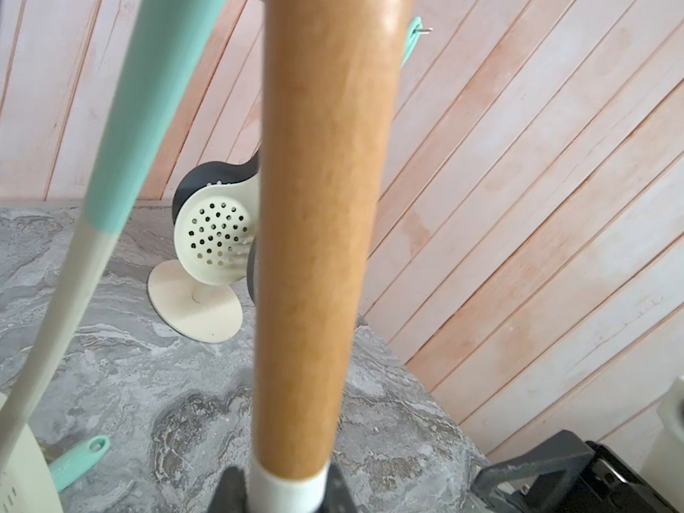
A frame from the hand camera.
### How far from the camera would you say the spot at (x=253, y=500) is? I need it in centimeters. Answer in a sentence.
The range from the camera to the spot at (x=253, y=500) is 7.1 centimeters.

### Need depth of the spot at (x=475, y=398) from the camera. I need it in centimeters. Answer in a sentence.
From the viewpoint of this photo, the spot at (x=475, y=398) is 82.1 centimeters away.

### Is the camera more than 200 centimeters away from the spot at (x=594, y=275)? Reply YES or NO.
NO

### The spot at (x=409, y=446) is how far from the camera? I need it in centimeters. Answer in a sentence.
The camera is separated from the spot at (x=409, y=446) by 62.7 centimeters.

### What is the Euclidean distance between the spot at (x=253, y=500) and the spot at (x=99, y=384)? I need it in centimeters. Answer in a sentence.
The distance from the spot at (x=253, y=500) to the spot at (x=99, y=384) is 39.5 centimeters.

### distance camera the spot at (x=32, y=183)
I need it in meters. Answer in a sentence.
From where the picture was taken, the spot at (x=32, y=183) is about 0.499 meters away.

